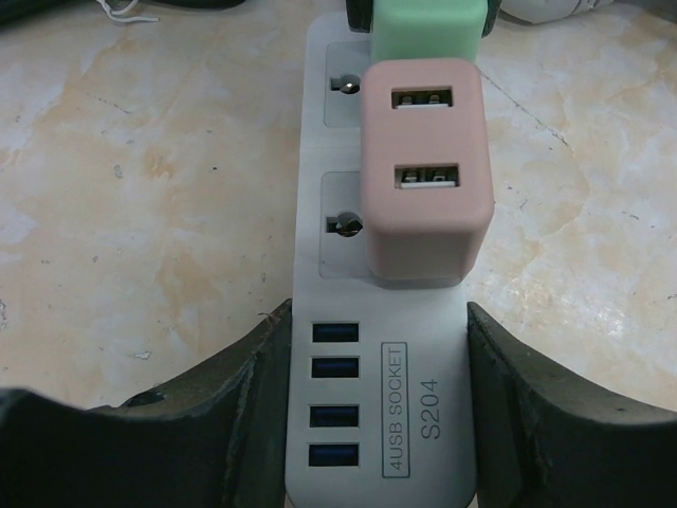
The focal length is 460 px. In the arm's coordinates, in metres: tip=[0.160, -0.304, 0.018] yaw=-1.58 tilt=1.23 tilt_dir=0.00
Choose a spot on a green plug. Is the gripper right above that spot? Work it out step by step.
Green plug: at (422, 29)
Going straight down, the gripper lands at: (381, 313)
Offset right in the image ≈ 0.010 m
Offset up in the image ≈ 0.047 m
Image right, in the arm's axes = (cos(yaw), sin(yaw)) = (cos(-1.58), sin(-1.58)) = (-0.009, -1.000)
Image up, in the arm's axes = (-sin(yaw), cos(yaw)) = (1.000, -0.009)
Move = offset right · image right + offset up · image up = 0.010 · (-0.009, -1.000) + 0.047 · (1.000, -0.009) = (0.047, -0.010) m
New position = tip + move = (0.160, -0.304) + (0.047, -0.010) = (0.207, -0.314) m
Distance to move = √(0.047² + (-0.010)²) = 0.048 m
Lined up (within 0.02 m)? 0.048 ≥ 0.02, so no
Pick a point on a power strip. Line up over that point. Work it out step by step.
Power strip: at (379, 404)
Going straight down, the gripper lands at: (381, 313)
Offset right in the image ≈ -0.001 m
Offset up in the image ≈ -0.029 m
Image right, in the arm's axes = (cos(yaw), sin(yaw)) = (cos(-1.58), sin(-1.58)) = (-0.009, -1.000)
Image up, in the arm's axes = (-sin(yaw), cos(yaw)) = (1.000, -0.009)
Move = offset right · image right + offset up · image up = -0.001 · (-0.009, -1.000) + (-0.029) · (1.000, -0.009) = (-0.029, 0.001) m
New position = tip + move = (0.160, -0.304) + (-0.029, 0.001) = (0.131, -0.303) m
Distance to move = √((-0.029)² + 0.001²) = 0.029 m
Lined up already (within 0.02 m)? 0.029 ≥ 0.02, so no
